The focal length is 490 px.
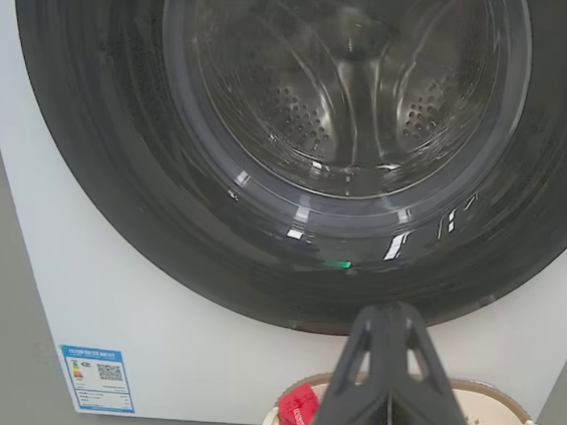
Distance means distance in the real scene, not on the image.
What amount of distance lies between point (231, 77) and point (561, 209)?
331 mm

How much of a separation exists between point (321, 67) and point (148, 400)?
46.2 centimetres

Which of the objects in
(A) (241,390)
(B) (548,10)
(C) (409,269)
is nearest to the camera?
(B) (548,10)

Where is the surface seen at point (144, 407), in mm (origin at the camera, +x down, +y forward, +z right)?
(255, 652, -178)

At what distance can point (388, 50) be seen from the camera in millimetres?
451

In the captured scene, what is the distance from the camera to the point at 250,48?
48.0cm

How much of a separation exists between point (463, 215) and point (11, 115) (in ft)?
1.37

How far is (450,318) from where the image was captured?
0.48 m

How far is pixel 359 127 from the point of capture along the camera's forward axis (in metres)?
0.49

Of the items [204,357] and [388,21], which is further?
[204,357]

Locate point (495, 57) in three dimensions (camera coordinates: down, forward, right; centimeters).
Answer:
(-13.8, 41.7, 18.6)

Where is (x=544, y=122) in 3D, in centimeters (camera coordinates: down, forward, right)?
(-8.0, 39.5, 22.4)

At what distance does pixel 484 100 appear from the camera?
435 millimetres

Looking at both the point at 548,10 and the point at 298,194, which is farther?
the point at 298,194

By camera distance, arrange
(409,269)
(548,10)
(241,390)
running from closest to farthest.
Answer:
(548,10), (409,269), (241,390)

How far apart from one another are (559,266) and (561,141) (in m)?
0.15

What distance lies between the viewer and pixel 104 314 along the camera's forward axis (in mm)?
584

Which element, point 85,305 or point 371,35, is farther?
point 85,305

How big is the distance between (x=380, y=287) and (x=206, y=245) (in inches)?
6.83

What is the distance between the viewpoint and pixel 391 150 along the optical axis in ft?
1.61

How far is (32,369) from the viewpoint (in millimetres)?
776

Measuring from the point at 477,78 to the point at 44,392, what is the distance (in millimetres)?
701

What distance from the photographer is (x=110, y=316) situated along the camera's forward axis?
0.58 metres
